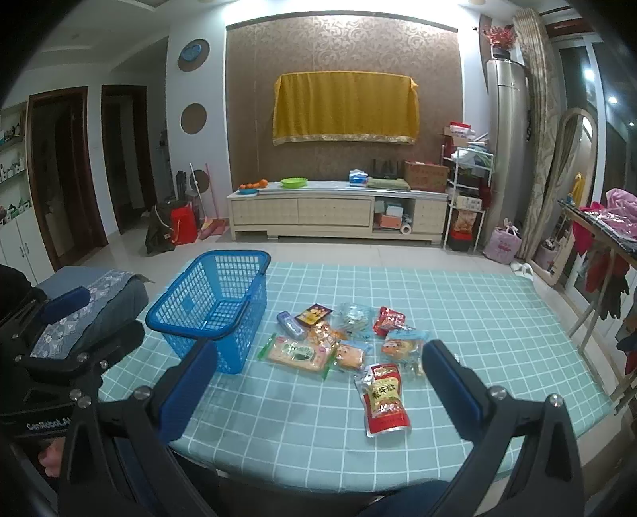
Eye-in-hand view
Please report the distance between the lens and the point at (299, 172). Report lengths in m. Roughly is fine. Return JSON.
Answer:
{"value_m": 1.90}
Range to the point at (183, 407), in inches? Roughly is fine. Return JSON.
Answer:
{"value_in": 3}
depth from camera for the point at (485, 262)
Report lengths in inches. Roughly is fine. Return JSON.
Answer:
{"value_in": 61}
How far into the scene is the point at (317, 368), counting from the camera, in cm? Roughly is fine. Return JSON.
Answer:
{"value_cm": 39}
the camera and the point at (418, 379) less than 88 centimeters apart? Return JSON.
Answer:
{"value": true}
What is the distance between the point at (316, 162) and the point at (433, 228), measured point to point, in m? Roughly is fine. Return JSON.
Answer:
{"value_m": 1.06}
